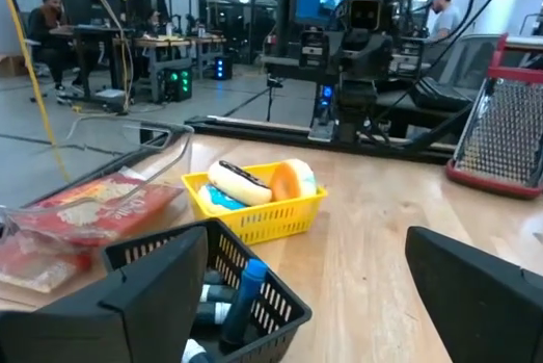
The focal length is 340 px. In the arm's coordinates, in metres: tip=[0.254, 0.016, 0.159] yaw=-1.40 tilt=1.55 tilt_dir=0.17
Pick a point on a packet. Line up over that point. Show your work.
Packet: at (85, 211)
Going straight down, the gripper lands: below the image
Gap right in the image ~ -0.205 m
Gap up in the image ~ 0.223 m
Image right, in the arm's axes = (cos(yaw), sin(yaw)) = (cos(-1.40), sin(-1.40)) = (0.170, -0.985)
Image up, in the arm's axes = (-sin(yaw), cos(yaw)) = (0.985, 0.170)
Move = gap right * image right + gap up * image up = -0.205 * (0.170, -0.985) + 0.223 * (0.985, 0.170) = (0.185, 0.240) m
Target = tip + move = (0.254, 0.016) + (0.185, 0.240) = (0.439, 0.256) m
Length of the move = sqrt(0.185**2 + 0.240**2) = 0.303 m
Lined up before the move (within 0.02 m)? 0.303 >= 0.02, so no
